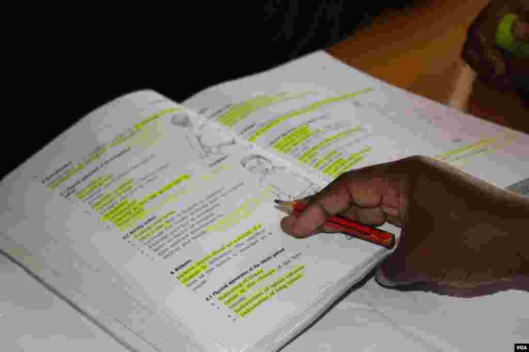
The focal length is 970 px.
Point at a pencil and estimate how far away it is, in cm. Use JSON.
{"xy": [347, 226], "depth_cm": 66.7}
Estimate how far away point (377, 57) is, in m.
0.928
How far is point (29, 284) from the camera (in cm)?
66.2
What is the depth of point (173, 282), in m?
0.635
